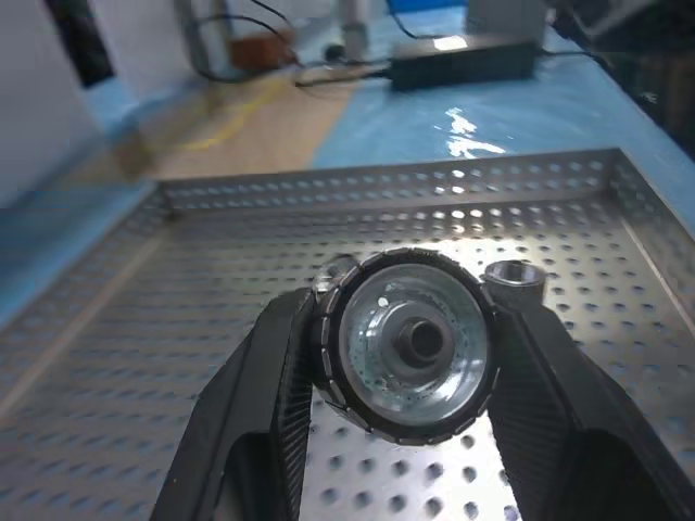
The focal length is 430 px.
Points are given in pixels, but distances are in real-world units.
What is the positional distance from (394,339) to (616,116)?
447 mm

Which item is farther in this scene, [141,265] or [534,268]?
[141,265]

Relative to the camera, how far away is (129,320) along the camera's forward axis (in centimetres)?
29.7

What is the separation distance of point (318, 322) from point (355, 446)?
0.428ft

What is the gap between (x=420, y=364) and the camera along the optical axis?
0.087m

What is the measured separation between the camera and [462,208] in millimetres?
332

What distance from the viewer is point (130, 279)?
33.7cm

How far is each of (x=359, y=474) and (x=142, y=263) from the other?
261 mm

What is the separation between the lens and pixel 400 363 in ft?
0.288

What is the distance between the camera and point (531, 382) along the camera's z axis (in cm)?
7.1

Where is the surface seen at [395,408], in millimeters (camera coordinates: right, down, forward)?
(10, 29, 85)

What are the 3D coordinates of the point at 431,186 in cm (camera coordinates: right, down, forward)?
(6.9, -6.2, 34.2)

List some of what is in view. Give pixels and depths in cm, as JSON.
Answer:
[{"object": "metal rollers", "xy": [412, 343], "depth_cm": 8.5}]

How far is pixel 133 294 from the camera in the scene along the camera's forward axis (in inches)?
12.63

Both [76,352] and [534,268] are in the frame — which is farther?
[76,352]

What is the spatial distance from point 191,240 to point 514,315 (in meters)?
0.334

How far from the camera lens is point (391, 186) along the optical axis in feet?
1.146
